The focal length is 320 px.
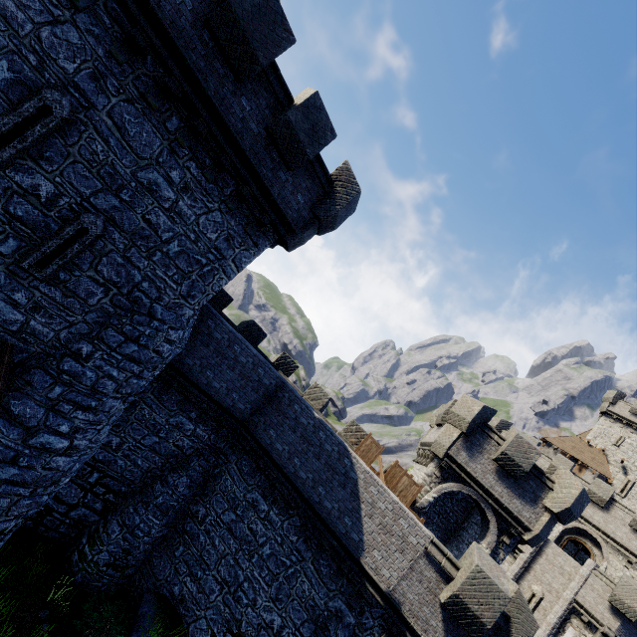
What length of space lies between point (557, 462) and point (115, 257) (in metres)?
37.8

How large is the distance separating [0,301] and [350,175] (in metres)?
10.5

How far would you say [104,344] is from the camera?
30.1 feet

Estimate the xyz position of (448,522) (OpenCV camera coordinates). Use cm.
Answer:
(782, 1225, 1917)

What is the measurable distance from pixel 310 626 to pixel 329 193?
15763mm

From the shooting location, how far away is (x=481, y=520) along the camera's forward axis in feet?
54.3

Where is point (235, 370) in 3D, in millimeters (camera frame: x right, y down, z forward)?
(-3549, 2232, 13602)

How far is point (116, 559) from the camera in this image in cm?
1216

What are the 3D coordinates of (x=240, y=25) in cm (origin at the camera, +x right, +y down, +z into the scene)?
(-184, -691, 750)

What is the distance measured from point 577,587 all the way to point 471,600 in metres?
19.2

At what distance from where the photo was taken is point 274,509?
43.8ft

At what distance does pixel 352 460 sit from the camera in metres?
13.2

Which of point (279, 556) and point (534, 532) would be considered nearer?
point (279, 556)

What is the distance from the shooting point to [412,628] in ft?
36.2

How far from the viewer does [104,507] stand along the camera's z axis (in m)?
13.0

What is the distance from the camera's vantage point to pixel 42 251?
7766mm

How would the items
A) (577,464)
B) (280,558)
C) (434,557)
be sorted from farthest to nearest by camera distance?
(577,464) > (280,558) > (434,557)

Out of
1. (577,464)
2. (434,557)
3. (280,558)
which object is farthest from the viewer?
(577,464)

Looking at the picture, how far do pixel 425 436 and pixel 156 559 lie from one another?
16.6m

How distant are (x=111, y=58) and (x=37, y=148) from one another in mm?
2662

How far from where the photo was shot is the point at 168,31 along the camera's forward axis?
283 inches

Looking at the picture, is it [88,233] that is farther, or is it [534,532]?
[534,532]

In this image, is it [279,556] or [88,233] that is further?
[279,556]
